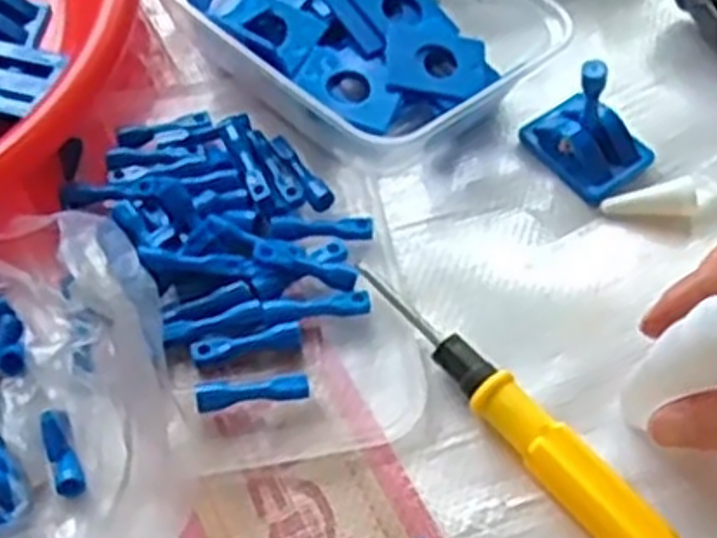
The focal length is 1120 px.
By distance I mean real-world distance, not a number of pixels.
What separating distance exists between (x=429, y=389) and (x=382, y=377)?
0.017 meters

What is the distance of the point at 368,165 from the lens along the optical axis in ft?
1.431

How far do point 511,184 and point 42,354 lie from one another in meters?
0.190

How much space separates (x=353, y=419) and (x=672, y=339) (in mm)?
106

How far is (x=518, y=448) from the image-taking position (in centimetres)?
36.2

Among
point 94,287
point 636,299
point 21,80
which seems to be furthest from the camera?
point 21,80

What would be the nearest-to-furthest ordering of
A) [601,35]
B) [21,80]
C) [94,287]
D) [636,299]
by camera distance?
[94,287] → [636,299] → [21,80] → [601,35]

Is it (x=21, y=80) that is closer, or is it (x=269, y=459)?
(x=269, y=459)

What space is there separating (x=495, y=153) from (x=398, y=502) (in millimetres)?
161

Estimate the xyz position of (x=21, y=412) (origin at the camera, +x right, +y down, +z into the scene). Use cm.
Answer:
(-10.9, 4.6, 36.0)

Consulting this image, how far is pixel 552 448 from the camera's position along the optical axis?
1.158ft

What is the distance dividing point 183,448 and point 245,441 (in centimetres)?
2.8

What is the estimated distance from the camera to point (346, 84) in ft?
1.494

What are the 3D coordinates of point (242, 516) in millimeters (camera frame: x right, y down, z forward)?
(-37, 79, 354)

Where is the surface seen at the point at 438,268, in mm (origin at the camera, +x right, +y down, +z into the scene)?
(29, 0, 408)

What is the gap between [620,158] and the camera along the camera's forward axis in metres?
0.431

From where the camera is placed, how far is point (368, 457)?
14.34 inches

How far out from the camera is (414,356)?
1.258 ft

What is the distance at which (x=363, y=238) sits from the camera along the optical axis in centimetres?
41.1

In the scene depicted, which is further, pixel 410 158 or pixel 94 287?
pixel 410 158

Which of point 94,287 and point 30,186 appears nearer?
point 94,287

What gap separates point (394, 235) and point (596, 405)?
97 millimetres

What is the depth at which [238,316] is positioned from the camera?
1.260 feet
